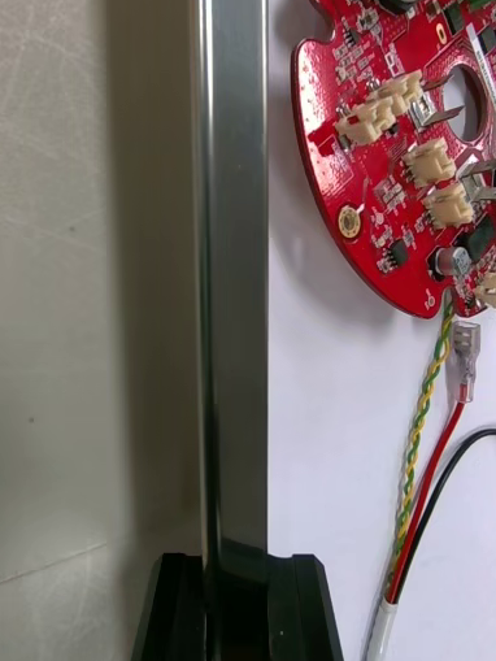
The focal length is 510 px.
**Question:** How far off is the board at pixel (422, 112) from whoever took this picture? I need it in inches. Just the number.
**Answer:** 4.8

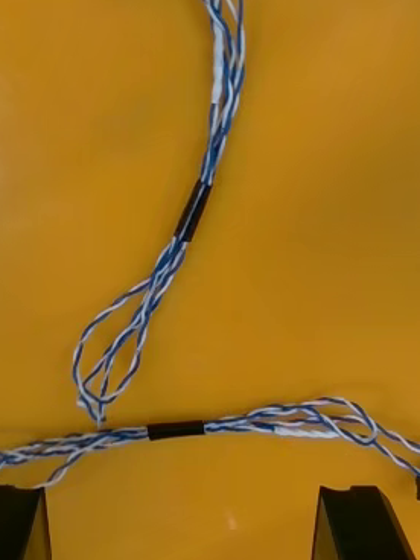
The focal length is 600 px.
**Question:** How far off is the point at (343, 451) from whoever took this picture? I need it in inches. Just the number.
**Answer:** 8.8

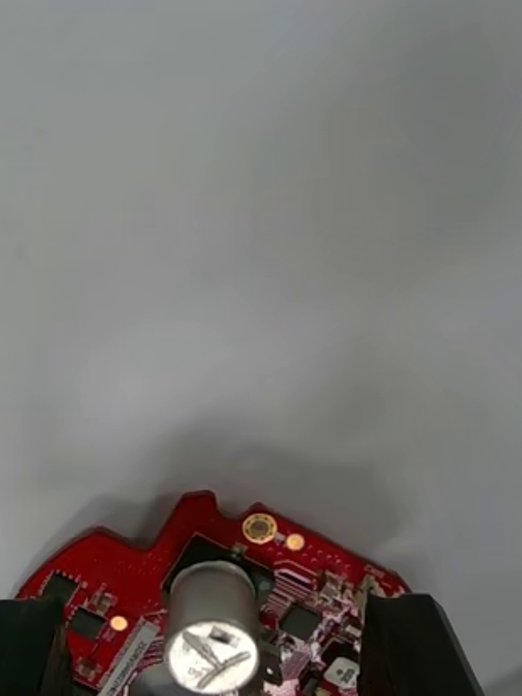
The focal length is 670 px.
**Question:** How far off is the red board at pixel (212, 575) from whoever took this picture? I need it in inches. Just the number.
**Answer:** 4.6

